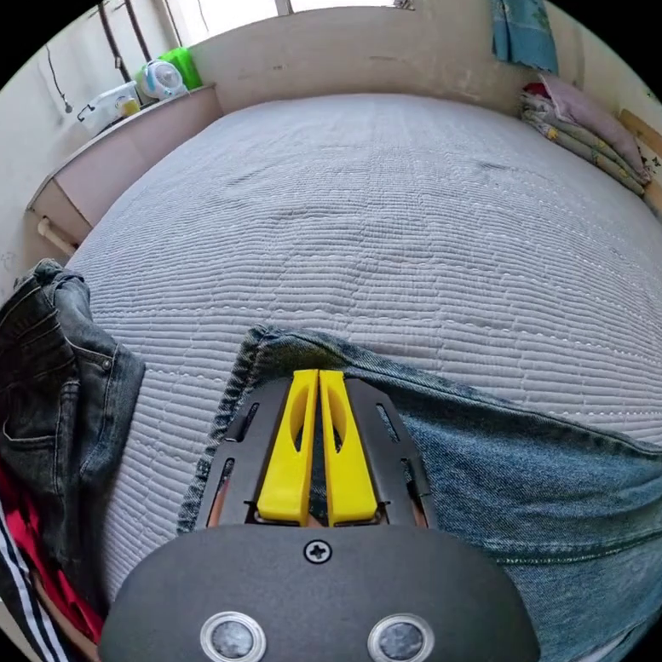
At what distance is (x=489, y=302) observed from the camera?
19.5cm

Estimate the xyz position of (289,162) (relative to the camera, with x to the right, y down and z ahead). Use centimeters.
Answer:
(-7.7, -33.2, 40.6)

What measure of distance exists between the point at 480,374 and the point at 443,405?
0.043 metres

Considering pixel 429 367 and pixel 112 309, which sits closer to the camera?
pixel 429 367

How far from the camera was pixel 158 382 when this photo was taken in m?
0.188

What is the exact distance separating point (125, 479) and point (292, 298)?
0.768 ft

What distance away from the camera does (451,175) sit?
0.331 metres

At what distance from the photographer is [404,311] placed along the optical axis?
0.645 ft

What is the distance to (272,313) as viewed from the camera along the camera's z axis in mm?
211

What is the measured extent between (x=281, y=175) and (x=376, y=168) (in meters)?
0.160

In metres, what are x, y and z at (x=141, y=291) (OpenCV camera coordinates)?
(-0.254, -0.061, 0.261)

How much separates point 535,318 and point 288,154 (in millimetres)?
521

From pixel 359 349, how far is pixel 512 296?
0.165 m

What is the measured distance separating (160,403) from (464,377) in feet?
0.834

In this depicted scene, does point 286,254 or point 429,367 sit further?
point 286,254

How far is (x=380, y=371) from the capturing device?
16.0cm

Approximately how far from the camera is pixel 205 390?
0.177m

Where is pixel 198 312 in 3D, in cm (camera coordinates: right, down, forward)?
(-13.5, -2.2, 22.5)

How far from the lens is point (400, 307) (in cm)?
19.9

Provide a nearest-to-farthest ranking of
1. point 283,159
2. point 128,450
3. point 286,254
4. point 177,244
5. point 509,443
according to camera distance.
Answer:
point 509,443 → point 128,450 → point 286,254 → point 177,244 → point 283,159

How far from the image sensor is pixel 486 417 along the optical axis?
0.137 meters

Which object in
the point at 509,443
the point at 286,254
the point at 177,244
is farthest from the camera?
the point at 177,244

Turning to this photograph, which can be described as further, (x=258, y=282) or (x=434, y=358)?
(x=258, y=282)
